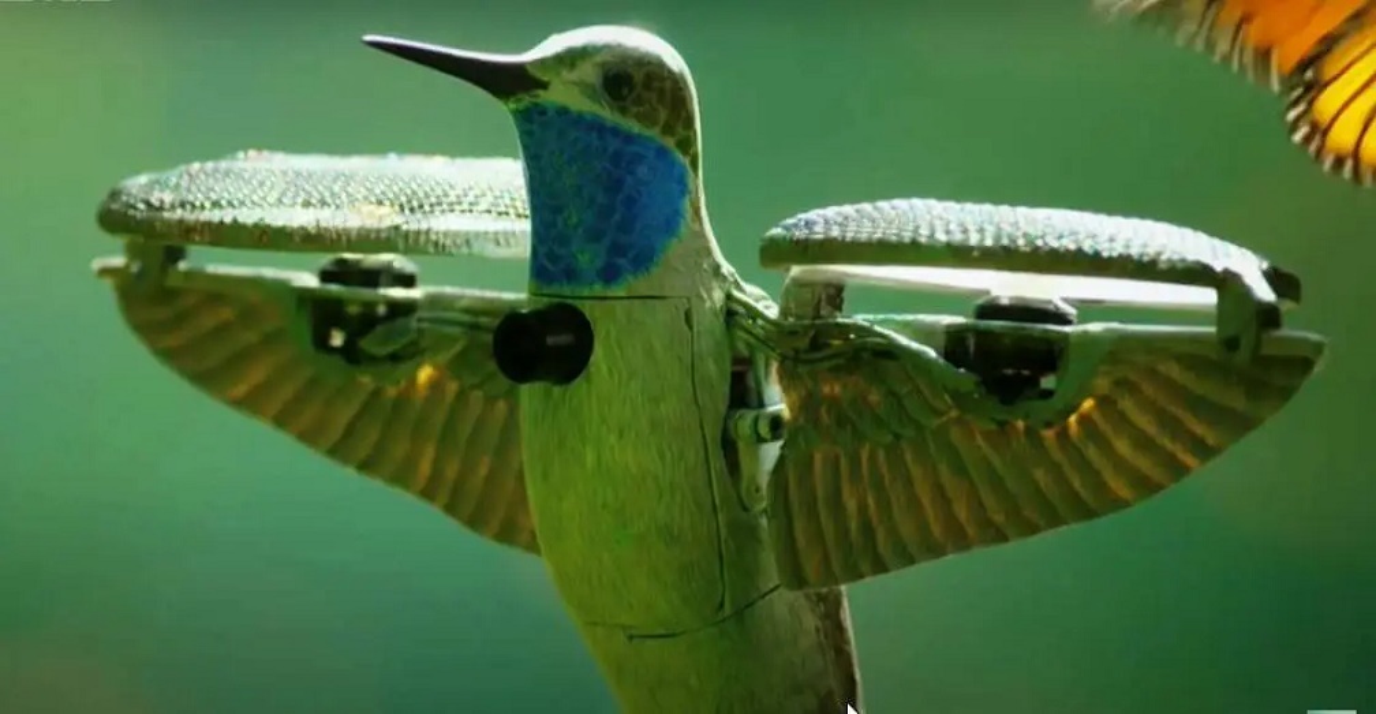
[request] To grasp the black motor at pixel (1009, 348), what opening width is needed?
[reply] 15 mm
